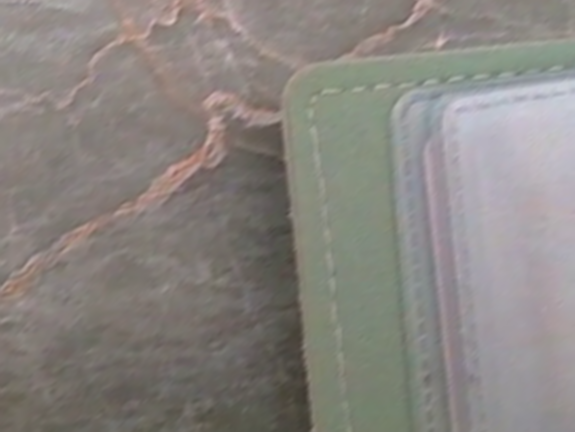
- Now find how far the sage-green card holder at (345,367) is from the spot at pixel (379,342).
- roughly 0.2in
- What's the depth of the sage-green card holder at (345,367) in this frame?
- roughly 4.2in
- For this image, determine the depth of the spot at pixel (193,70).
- roughly 4.2in
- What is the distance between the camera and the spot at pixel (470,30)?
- roughly 4.2in
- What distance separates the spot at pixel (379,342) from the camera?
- roughly 4.2in
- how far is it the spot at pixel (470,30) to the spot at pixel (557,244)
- roughly 1.1in
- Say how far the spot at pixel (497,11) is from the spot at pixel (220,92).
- roughly 1.4in
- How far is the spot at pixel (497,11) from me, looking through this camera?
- roughly 4.2in
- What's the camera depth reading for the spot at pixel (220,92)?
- roughly 4.2in
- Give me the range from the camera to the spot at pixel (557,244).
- roughly 4.0in
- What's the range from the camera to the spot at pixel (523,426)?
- roughly 4.1in
